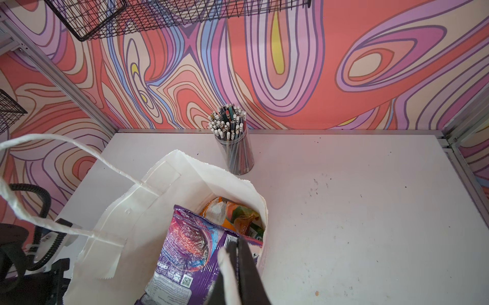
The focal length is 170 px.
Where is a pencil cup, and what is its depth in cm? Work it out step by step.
Position in the image: (235, 148)
Opposite edges: (224, 157), (250, 149)
Apparent span = √((250 − 224)² + (157 − 149)²) = 27 px
Real span ≈ 7.5 cm
Depth = focal length × real span ÷ apparent span = 170 × 7.5 ÷ 27 = 47.2 cm
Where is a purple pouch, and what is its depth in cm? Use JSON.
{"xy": [180, 284], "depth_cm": 20.6}
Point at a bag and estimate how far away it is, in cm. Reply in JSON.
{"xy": [114, 267], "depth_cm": 21.7}
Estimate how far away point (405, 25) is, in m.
0.333
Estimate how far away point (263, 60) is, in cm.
44.1
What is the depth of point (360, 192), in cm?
41.3
